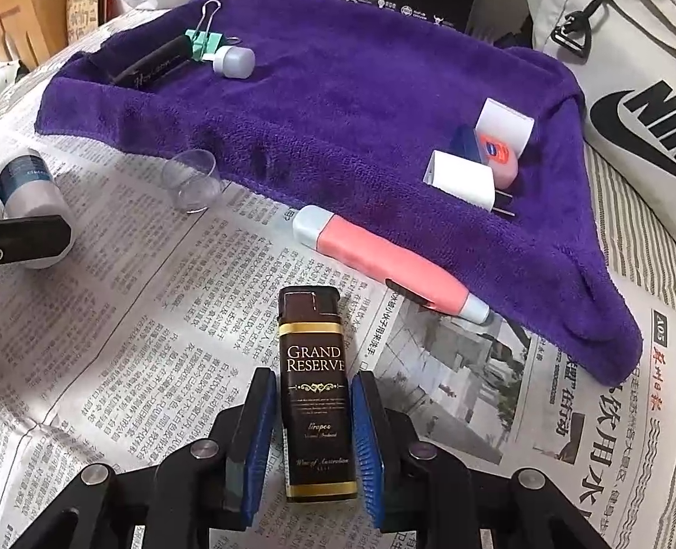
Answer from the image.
From this vantage point, how far off is pixel (x=178, y=208)? 0.161 m
From this vantage point, how far off is pixel (x=429, y=177)? 0.156 m
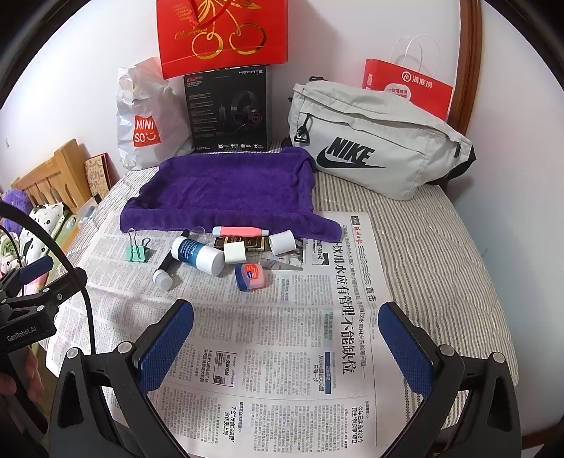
From this vantage point, how far off is pixel (x=168, y=141)? 0.463 m
From this vantage point, how far off is pixel (x=288, y=336)? 0.228 m
